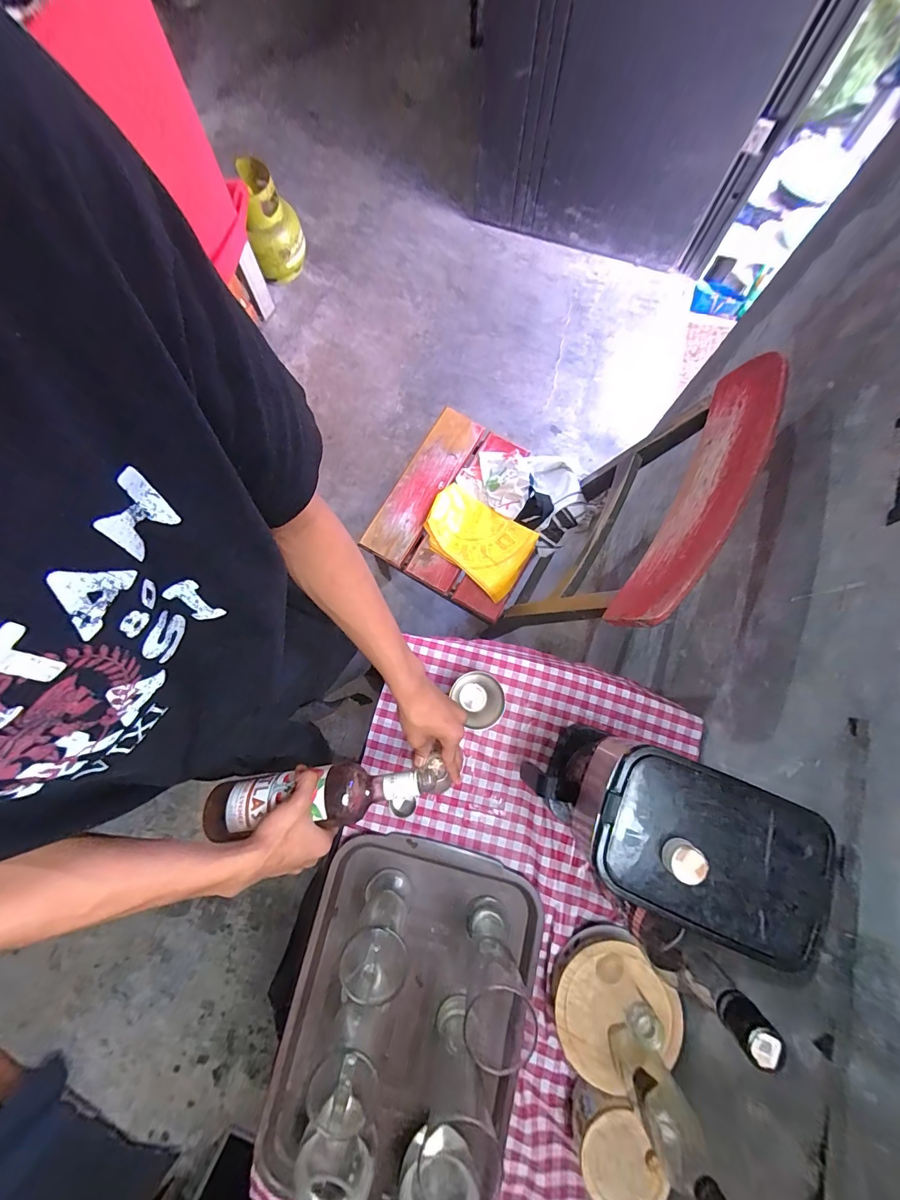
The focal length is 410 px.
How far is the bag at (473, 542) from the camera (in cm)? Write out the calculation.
Opposite edges: (428, 513), (522, 573)
Real size ≈ 25.2 cm
Size in pixels = √((522 − 428)² + (573 − 513)²) = 112 px
Depth = focal length × real size ÷ size in pixels = 410 × 25.2 ÷ 112 = 92.2 cm
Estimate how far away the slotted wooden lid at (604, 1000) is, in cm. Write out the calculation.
Opposite edges: (617, 928), (617, 1097)
Real size ≈ 20.9 cm
Size in pixels = 1097 − 928 = 169 px
Depth = focal length × real size ÷ size in pixels = 410 × 20.9 ÷ 169 = 50.7 cm
